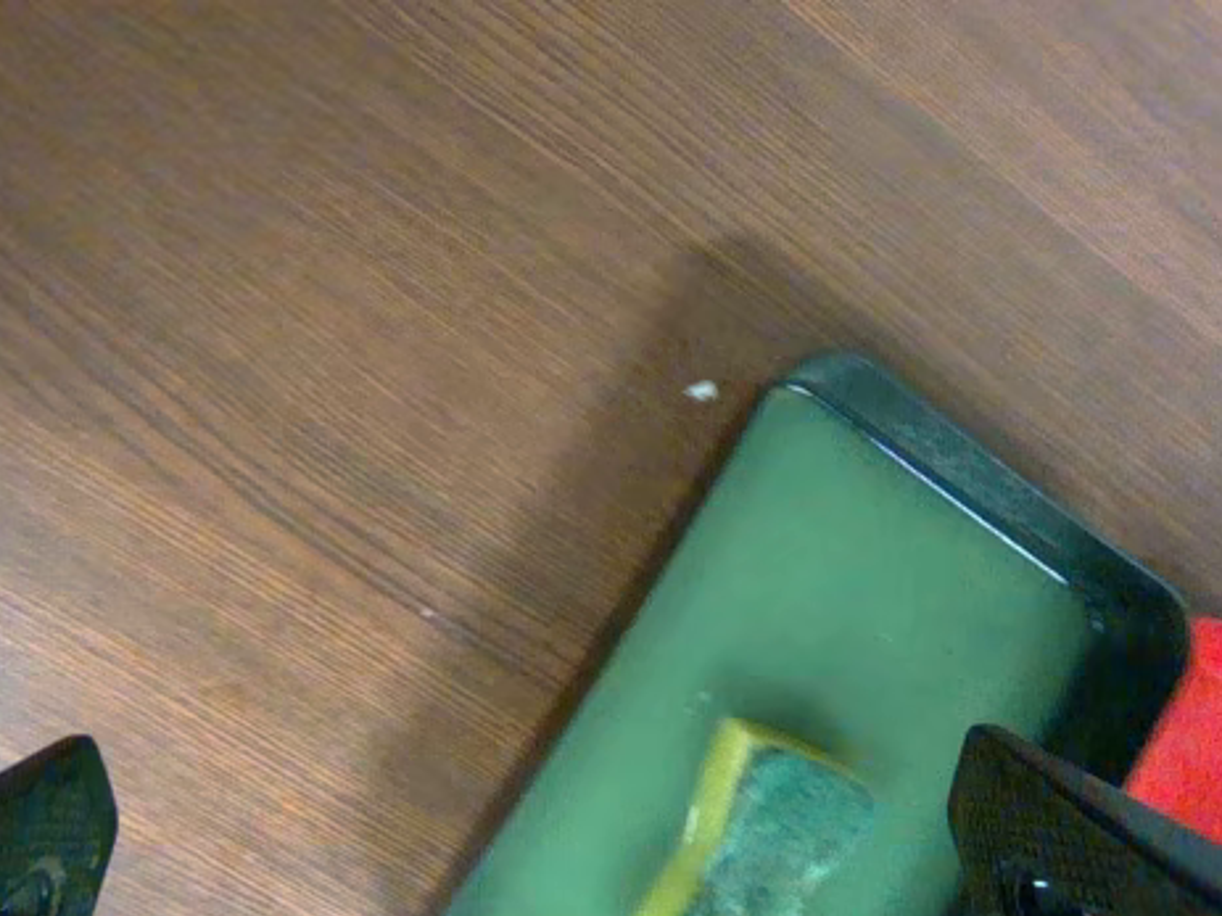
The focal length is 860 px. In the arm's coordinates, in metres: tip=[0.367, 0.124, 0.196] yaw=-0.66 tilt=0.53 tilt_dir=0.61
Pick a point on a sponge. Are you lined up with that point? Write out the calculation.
Sponge: at (779, 814)
Going straight down, the gripper lands at: (433, 600)
Gap right in the picture ≈ 0.117 m
Gap up in the picture ≈ -0.071 m
Picture right, in the arm's axes = (cos(yaw), sin(yaw)) = (cos(-0.66), sin(-0.66)) = (0.790, -0.613)
Picture up, in the arm's axes = (-sin(yaw), cos(yaw)) = (0.613, 0.790)
Move = gap right * picture right + gap up * picture up = 0.117 * (0.790, -0.613) + (-0.071) * (0.613, 0.790) = (0.049, -0.128) m
Goal = tip + move = (0.367, 0.124) + (0.049, -0.128) = (0.416, -0.004) m
Distance to move = sqrt(0.049^2 + (-0.128)^2) = 0.137 m
Lined up (within 0.02 m)? 0.137 >= 0.02, so no
